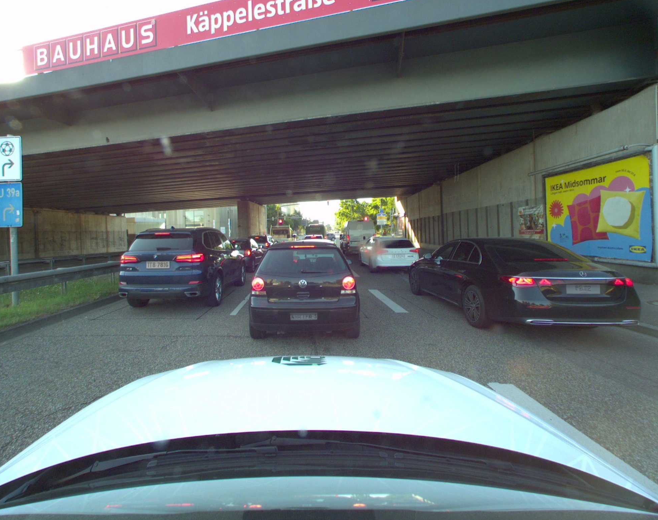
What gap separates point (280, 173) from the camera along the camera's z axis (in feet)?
60.2

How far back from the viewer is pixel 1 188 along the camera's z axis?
57.7 feet

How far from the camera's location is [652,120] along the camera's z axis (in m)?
8.12

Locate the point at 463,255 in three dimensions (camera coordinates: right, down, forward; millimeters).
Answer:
(2422, -101, 6298)

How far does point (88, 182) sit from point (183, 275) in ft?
56.2

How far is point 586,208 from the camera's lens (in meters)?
10.1

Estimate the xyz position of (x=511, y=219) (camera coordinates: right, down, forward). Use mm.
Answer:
(7389, -1684, 14170)

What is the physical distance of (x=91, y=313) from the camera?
633cm

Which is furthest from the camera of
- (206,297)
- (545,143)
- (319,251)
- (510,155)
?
(510,155)

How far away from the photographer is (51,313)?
223 inches

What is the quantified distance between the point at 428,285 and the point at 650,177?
18.5 ft

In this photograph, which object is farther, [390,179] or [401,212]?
[401,212]

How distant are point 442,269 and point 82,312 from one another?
7.39m

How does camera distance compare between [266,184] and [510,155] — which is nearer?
[510,155]

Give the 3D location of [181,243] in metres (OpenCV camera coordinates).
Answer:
(-3.01, -0.33, 6.28)

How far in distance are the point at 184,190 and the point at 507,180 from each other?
793 inches

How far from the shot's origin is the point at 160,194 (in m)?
24.1

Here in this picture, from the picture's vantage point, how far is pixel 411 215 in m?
30.3

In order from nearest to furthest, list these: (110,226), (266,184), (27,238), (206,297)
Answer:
1. (206,297)
2. (266,184)
3. (27,238)
4. (110,226)

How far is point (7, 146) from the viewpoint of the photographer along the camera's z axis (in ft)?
19.4

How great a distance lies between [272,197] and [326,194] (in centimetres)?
524

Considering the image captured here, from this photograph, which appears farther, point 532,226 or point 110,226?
point 110,226

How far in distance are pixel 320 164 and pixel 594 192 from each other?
10985mm
